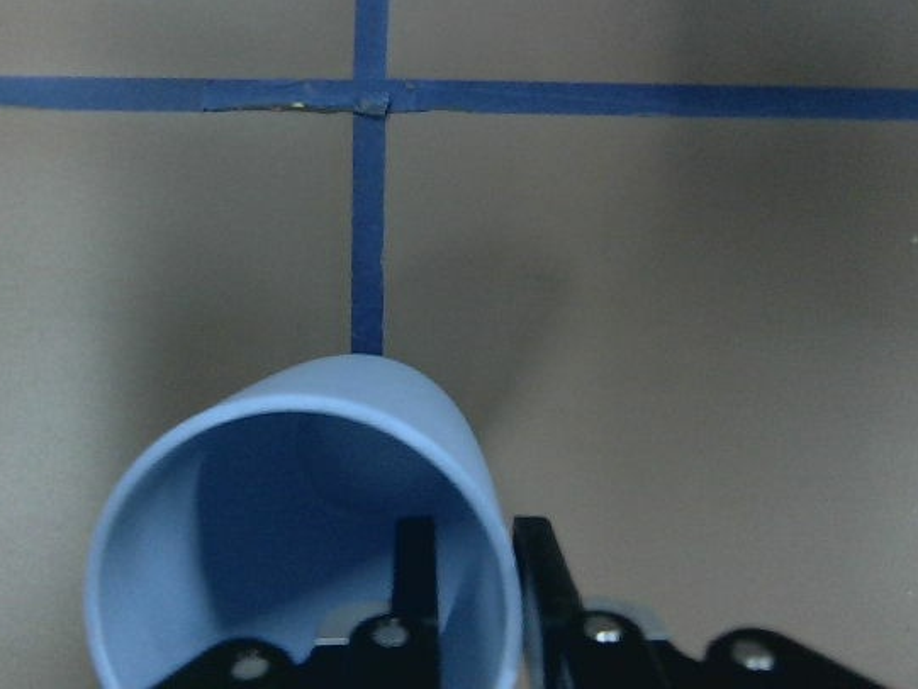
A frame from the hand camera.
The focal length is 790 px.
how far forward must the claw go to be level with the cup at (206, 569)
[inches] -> 1.2
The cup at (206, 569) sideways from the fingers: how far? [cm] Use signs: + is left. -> 6.3
